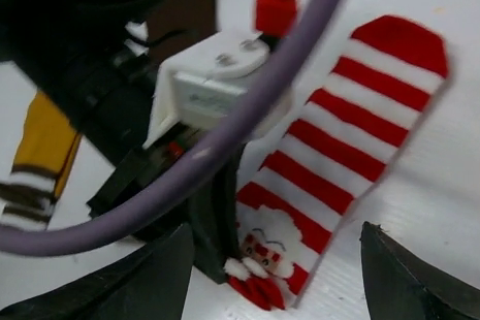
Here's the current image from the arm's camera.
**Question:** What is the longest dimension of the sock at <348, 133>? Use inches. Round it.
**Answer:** 9

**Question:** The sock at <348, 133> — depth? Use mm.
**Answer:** 293

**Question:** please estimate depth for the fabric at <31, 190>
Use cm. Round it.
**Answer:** 40

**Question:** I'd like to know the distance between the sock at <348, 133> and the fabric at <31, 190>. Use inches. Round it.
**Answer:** 13

